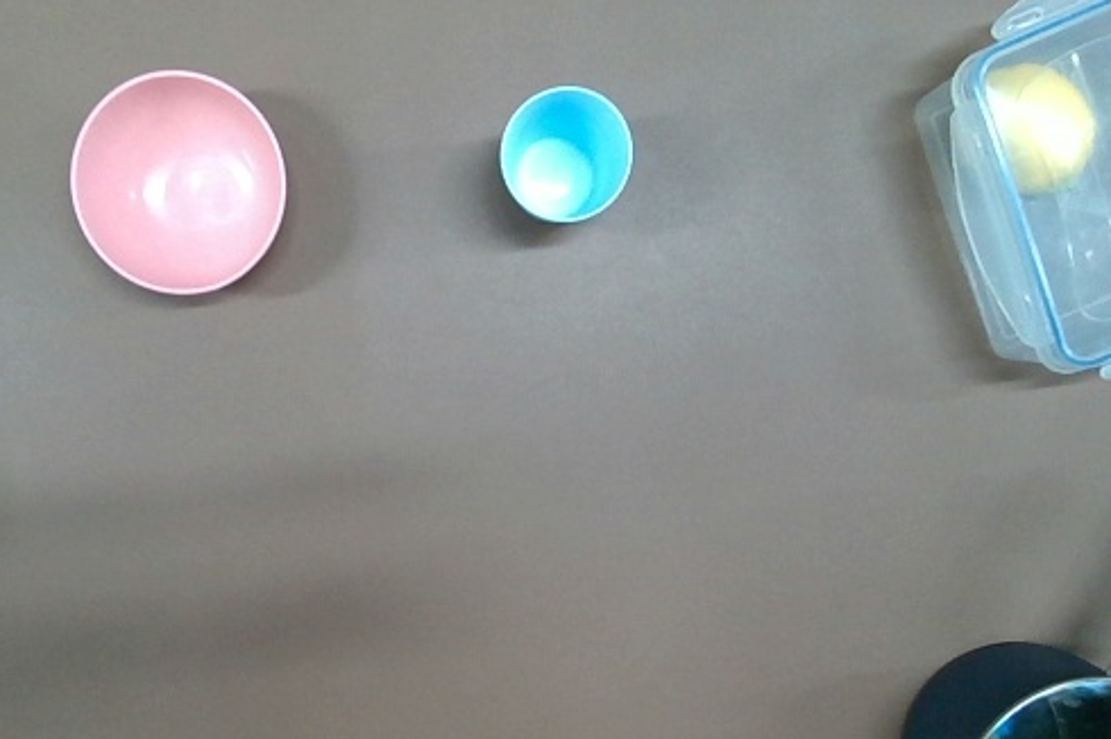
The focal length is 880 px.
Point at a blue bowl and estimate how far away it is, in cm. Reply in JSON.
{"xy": [570, 139], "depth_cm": 57.4}
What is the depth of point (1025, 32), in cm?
52.1
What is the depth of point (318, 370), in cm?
61.0
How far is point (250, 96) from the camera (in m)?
0.583
